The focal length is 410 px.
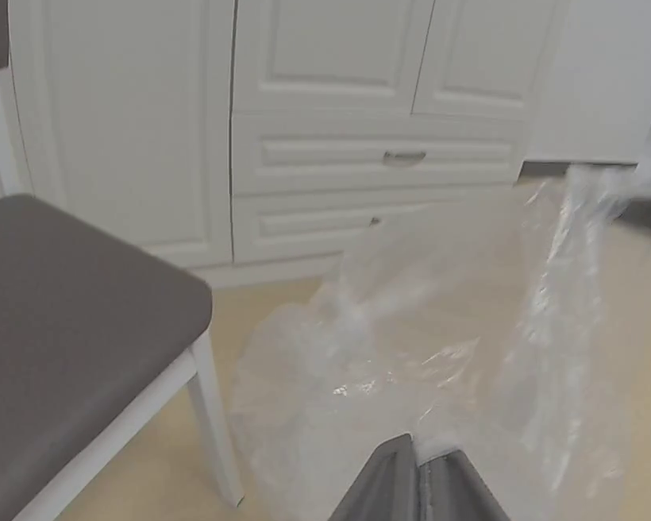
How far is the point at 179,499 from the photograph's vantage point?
615 millimetres

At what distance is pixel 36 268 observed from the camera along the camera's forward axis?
375 mm

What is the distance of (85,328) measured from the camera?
1.065 ft

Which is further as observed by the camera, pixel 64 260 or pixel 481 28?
pixel 481 28

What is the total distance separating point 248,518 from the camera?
599mm

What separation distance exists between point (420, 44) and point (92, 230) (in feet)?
2.35

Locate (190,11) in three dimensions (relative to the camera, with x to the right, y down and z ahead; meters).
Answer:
(-0.250, -0.422, 0.644)

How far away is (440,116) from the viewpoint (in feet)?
2.98

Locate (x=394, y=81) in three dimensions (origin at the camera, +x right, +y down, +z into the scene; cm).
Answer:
(13.8, -38.5, 82.9)

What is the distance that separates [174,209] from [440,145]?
63.1 cm

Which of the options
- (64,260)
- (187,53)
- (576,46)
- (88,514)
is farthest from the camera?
(576,46)

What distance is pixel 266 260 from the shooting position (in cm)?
102.0

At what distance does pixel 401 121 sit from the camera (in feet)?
2.92

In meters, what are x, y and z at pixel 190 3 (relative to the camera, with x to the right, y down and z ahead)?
(-0.251, -0.433, 0.636)

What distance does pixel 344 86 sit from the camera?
2.649 feet

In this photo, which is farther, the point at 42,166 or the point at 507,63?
the point at 507,63

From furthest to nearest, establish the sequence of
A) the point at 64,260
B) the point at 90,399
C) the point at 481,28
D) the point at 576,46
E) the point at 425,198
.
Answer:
the point at 576,46 > the point at 425,198 > the point at 481,28 > the point at 64,260 > the point at 90,399

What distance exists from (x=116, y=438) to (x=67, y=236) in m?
0.22

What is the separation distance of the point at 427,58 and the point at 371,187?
1.079ft

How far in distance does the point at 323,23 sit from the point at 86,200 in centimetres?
58.0

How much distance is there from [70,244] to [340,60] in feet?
1.97

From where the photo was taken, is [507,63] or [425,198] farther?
[425,198]

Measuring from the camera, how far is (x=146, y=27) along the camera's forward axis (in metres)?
0.64
